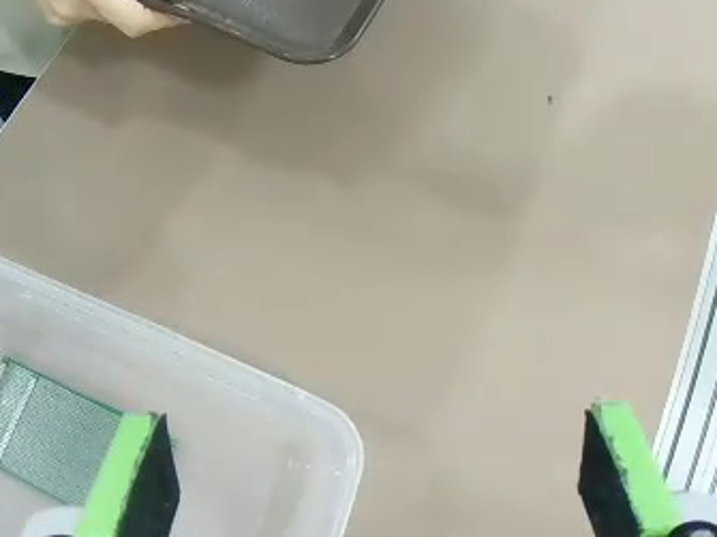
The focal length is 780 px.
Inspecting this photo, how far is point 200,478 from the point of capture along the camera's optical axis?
1.759ft

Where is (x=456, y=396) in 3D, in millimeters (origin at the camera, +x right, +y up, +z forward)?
(74, -98, 578)

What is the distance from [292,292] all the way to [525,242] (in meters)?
0.194

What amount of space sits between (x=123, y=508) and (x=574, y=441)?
0.514 meters

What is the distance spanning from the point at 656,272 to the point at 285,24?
37.9 centimetres

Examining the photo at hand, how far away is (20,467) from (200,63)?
36.1 centimetres

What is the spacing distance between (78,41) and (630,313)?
0.528 metres

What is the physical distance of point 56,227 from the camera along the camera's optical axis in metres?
0.576

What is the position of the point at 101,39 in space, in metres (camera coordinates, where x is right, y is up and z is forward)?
(-0.227, 0.196, 0.630)

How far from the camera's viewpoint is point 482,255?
0.613 meters

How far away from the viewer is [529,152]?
647 mm

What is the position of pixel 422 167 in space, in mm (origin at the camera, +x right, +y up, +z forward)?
(53, 82, 630)

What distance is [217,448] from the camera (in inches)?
21.44

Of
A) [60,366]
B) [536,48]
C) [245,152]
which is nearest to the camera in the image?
[60,366]

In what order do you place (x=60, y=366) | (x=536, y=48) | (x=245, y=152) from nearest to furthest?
(x=60, y=366), (x=245, y=152), (x=536, y=48)

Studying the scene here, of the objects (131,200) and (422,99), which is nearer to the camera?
(131,200)

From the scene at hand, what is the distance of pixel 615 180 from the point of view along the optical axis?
65.0cm

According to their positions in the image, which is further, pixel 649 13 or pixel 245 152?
pixel 649 13

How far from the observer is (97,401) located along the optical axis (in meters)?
0.539

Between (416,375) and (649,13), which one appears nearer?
(416,375)

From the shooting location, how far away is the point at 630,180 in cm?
65.2

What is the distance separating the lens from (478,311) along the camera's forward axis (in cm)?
59.9

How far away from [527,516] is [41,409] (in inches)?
14.49
